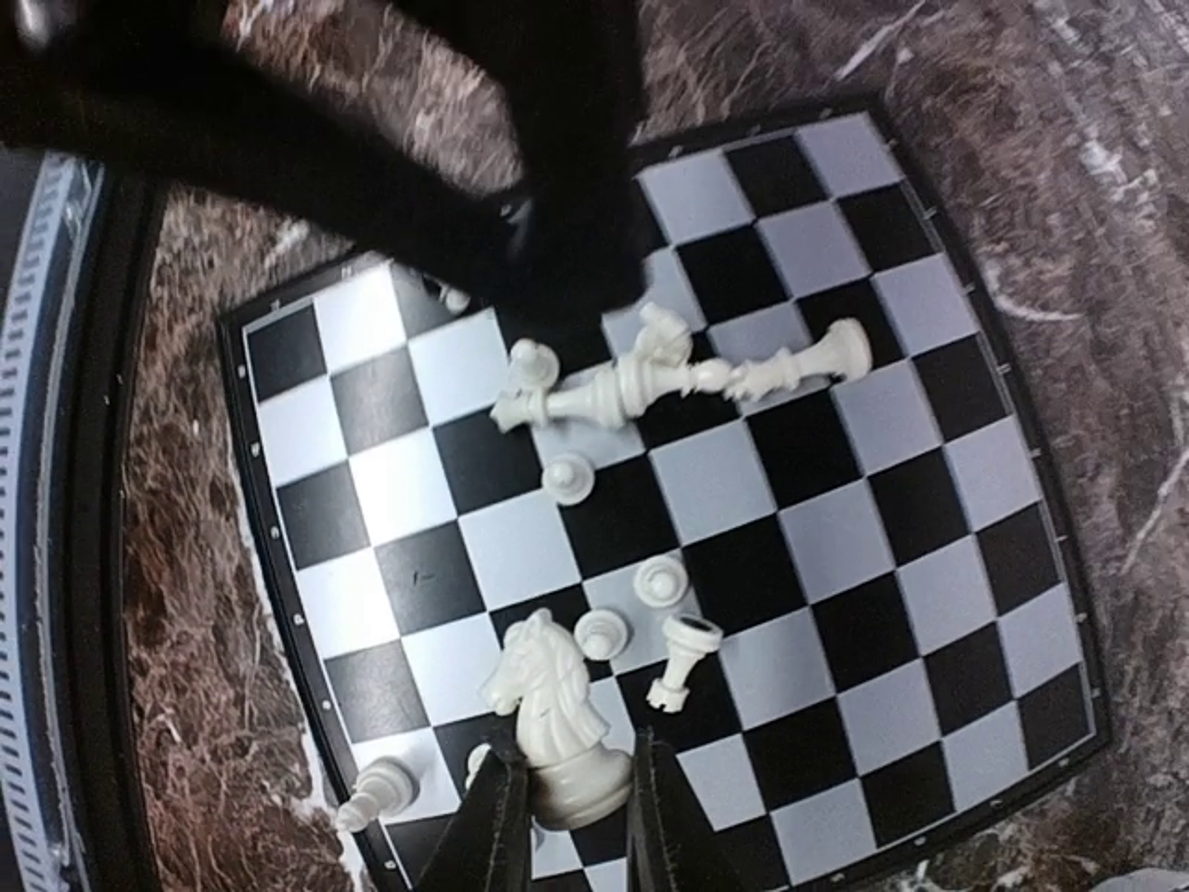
How wide should I open the fingers to get around the small cream pawn near (567, 478) (metres)?
0.015 m
Which is closer to where the photo was taken from, the knight near (543, 679) or the small cream pawn near (567, 478)?
the knight
What distance separates the knight near (543, 679) from the small cream pawn near (567, 478) (metres)?
0.101 m
